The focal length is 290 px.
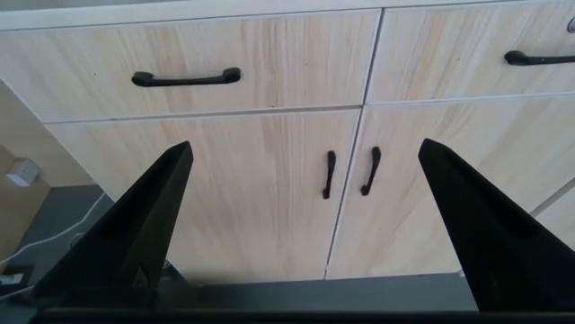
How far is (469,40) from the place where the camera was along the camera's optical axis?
35.4 centimetres

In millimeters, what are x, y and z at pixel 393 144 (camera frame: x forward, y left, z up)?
(503, -181, 32)

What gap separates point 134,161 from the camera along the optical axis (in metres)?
0.488

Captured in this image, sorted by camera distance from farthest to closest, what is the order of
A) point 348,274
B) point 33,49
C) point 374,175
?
point 348,274
point 374,175
point 33,49

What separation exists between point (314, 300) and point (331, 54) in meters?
0.881

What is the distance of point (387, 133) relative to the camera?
1.568ft

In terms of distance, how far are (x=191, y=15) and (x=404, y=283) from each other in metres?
1.035

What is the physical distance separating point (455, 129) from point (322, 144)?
22.7 cm

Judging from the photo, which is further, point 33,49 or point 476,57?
point 476,57

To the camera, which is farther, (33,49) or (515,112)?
(515,112)

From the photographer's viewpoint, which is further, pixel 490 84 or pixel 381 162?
pixel 381 162

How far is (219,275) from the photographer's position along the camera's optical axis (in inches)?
41.34

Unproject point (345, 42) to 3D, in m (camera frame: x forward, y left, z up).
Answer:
(0.334, -0.067, 0.136)

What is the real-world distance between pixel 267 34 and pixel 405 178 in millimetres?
424

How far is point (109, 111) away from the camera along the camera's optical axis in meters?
0.389

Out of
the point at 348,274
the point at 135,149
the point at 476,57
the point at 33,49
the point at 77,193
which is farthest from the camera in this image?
the point at 77,193

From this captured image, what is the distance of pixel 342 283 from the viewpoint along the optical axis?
1.040 metres

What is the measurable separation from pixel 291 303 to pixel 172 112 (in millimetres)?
820

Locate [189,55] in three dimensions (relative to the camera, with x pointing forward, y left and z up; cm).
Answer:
(32.8, 10.8, 12.0)

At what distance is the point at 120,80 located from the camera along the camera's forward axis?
1.148 ft

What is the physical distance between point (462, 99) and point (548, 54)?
0.106m

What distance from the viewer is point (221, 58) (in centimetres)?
33.6

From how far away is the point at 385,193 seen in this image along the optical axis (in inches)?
25.45
